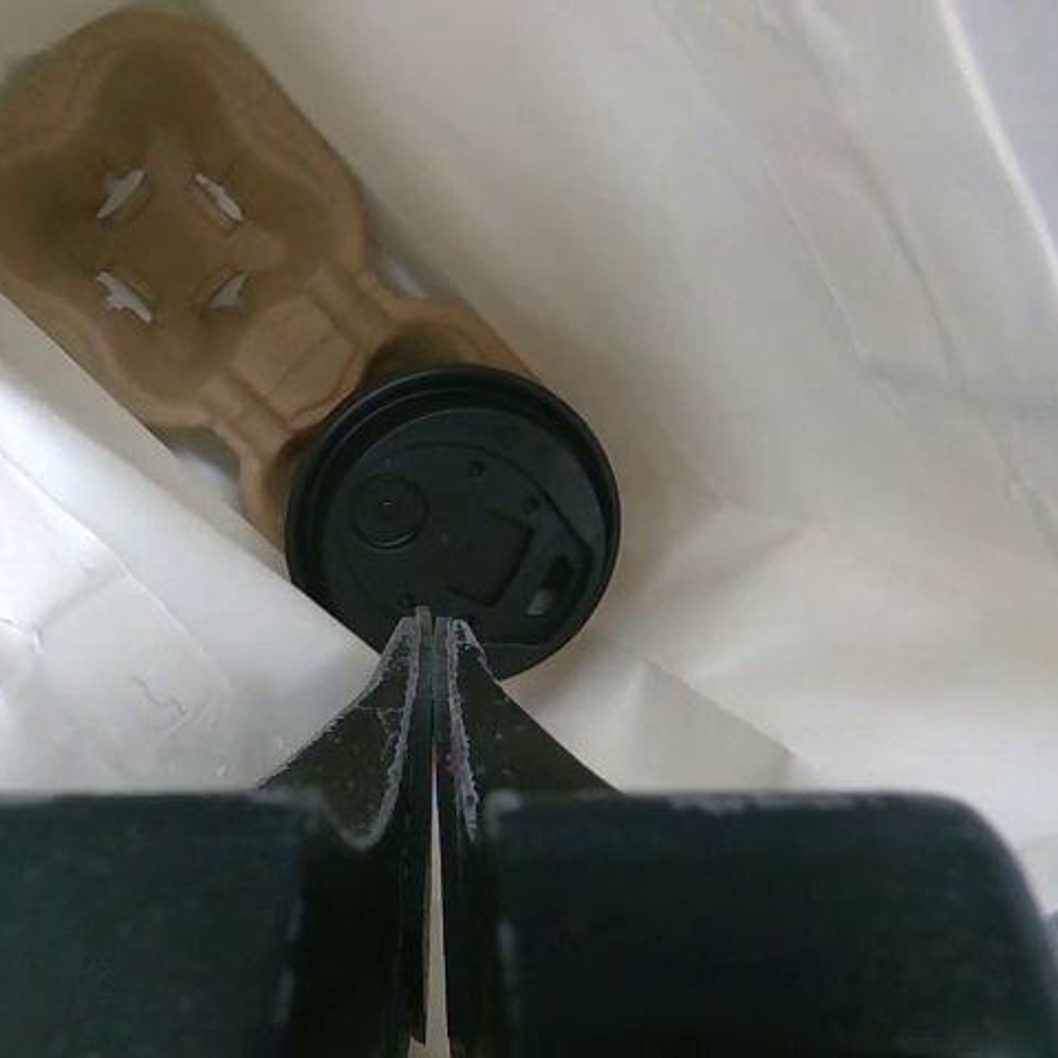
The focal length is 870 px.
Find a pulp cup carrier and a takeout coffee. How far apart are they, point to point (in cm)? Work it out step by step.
Pulp cup carrier: pixel (153, 210), depth ≈ 28.0 cm
Takeout coffee: pixel (455, 519), depth ≈ 21.2 cm
Gap across the image ≈ 14.1 cm
Depth gap = 28.0 − 21.2 = 6.8 cm
Distance = √(gap across the image² + depth gap²) = √(14.1² + 6.8²) = 15.7 cm
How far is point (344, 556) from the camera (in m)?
0.209
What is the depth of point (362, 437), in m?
0.205
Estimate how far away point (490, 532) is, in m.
0.214
